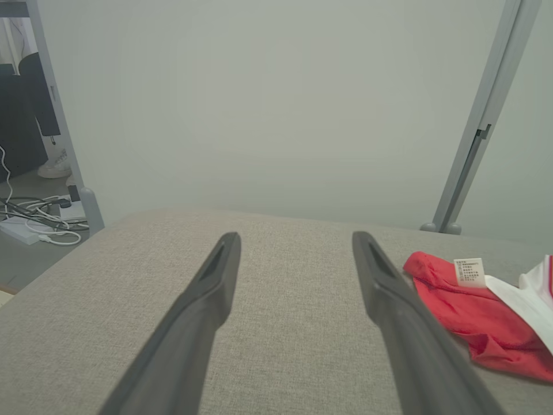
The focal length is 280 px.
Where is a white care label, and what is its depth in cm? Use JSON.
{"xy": [470, 268], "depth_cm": 28.5}
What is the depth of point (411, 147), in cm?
66.9
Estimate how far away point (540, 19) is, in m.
0.528
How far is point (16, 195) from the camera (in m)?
1.228
